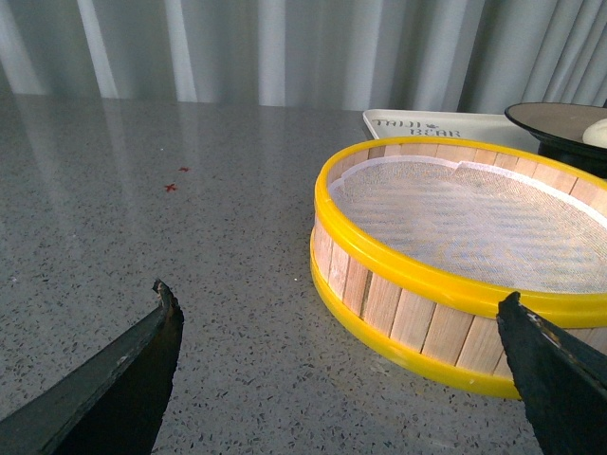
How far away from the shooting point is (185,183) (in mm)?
399

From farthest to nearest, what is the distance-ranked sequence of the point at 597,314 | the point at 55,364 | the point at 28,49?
the point at 28,49 → the point at 55,364 → the point at 597,314

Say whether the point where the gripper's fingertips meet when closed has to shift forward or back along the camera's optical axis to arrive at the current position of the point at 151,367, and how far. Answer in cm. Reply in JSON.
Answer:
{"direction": "back", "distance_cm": 2.2}

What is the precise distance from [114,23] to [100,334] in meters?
0.59

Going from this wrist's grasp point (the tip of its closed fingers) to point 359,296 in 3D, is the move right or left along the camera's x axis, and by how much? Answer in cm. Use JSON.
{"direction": "right", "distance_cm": 2.2}

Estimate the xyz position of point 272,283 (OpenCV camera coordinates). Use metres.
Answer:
(-0.022, 0.036, 0.269)

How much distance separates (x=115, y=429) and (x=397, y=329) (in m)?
0.16

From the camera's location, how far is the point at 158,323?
3.28 inches

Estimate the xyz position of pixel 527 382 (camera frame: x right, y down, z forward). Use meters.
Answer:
(0.053, 0.035, 0.088)

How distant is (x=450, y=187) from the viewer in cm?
35.2

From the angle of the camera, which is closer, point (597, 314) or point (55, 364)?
point (597, 314)

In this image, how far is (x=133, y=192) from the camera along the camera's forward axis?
1.240 feet

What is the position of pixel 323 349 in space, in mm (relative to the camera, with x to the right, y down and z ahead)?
(12, 68, 223)

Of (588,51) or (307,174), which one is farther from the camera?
(588,51)

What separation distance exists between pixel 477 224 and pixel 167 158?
350mm

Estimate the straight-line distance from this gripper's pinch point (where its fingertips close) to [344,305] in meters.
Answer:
0.13

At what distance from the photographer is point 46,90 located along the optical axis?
675mm

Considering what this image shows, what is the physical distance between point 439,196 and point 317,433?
23.3 centimetres

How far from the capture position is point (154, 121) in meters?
0.58

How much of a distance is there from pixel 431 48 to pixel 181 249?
570 millimetres

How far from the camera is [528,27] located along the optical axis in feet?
1.98

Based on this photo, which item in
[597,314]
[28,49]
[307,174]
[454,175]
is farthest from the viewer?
[28,49]

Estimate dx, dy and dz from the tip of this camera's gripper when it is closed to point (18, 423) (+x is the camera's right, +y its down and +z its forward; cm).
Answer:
(-5.5, 1.1, -4.3)

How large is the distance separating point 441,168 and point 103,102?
587 millimetres

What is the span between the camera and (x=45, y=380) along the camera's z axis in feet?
0.65

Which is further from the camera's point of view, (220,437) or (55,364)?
(55,364)

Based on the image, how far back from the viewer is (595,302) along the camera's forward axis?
0.17m
